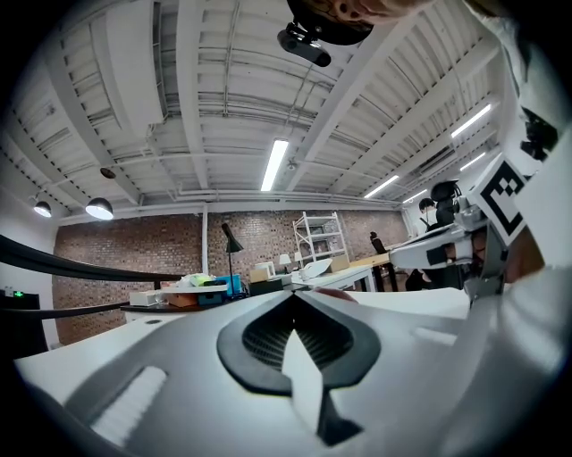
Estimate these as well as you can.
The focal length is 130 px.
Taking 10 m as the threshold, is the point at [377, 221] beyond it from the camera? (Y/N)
N
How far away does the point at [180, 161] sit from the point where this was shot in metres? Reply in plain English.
From the viewpoint of this photo, the point at [180, 161] is 1.96 m away.
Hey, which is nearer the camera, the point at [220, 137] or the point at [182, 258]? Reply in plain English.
Looking at the point at [220, 137] and the point at [182, 258], what sits nearer the lens is the point at [220, 137].
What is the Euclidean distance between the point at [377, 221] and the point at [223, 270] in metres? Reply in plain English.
The distance of the point at [377, 221] from the point at [223, 270] is about 5.44 m.
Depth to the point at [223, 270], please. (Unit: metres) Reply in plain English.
From the viewpoint of this photo, the point at [223, 270] is 2.58 m away.
